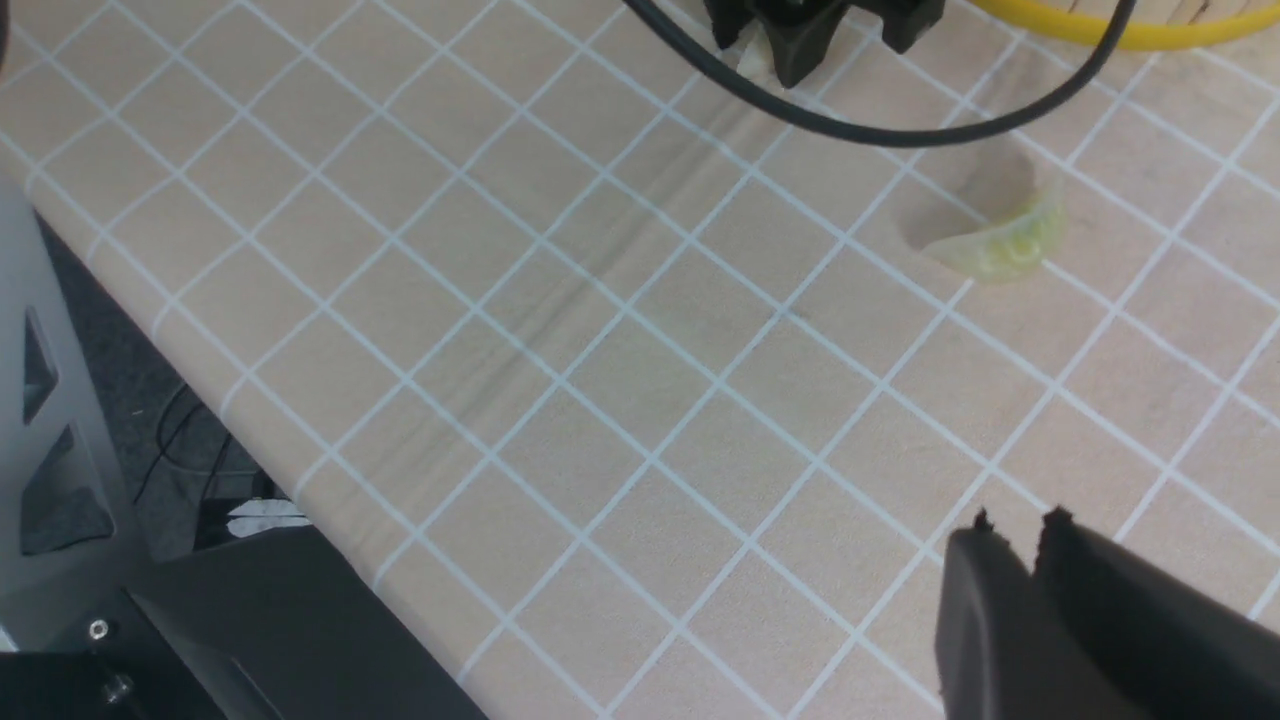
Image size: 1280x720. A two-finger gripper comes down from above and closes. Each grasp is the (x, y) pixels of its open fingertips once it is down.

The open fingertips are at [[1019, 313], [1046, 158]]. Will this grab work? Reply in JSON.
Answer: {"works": true}

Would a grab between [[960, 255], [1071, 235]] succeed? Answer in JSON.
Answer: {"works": false, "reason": "finger_hits_object"}

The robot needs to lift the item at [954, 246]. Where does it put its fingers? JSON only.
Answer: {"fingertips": [[982, 198], [1052, 292]]}

